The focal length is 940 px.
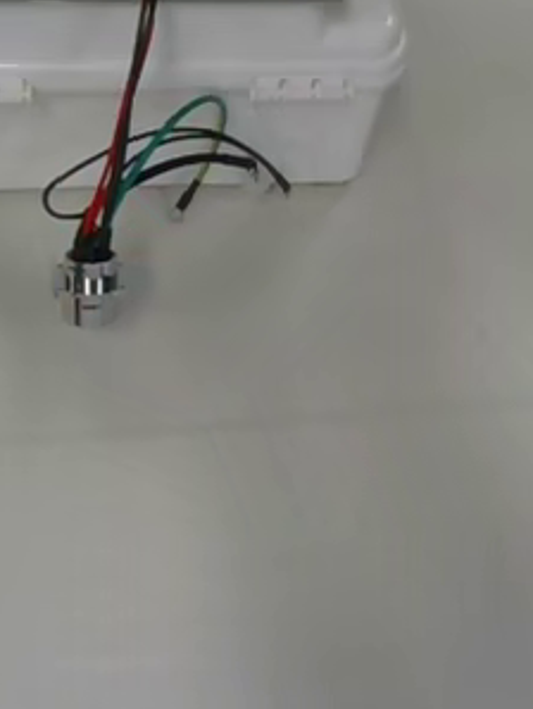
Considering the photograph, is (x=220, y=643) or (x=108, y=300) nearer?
(x=220, y=643)

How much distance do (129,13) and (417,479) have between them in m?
0.242

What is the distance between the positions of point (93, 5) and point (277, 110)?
3.92 inches

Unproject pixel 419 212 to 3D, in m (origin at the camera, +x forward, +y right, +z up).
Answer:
(0.508, 0.085, 0.079)

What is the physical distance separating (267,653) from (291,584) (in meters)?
0.029

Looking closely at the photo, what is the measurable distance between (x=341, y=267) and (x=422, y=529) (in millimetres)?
141

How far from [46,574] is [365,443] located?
5.84 inches

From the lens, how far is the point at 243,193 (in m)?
0.502

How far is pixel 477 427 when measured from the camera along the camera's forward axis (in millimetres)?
447

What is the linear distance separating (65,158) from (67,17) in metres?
0.087

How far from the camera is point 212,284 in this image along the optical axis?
0.472 metres

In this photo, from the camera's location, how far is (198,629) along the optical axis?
0.392 metres

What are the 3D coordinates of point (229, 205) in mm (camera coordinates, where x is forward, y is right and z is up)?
(498, -20, 80)

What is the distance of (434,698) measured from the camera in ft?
1.268

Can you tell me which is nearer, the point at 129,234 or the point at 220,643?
the point at 220,643

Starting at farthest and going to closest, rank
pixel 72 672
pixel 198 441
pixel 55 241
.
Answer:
pixel 55 241, pixel 198 441, pixel 72 672

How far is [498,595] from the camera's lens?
1.339ft

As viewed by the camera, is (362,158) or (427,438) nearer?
(427,438)

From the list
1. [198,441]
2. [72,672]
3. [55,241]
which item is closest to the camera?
[72,672]

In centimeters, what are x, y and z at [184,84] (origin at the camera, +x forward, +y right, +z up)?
(41.1, -3.7, 12.2)

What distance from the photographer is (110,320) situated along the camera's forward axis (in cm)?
45.8

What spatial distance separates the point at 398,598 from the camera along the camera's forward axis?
40.5cm

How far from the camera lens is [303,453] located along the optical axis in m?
0.433
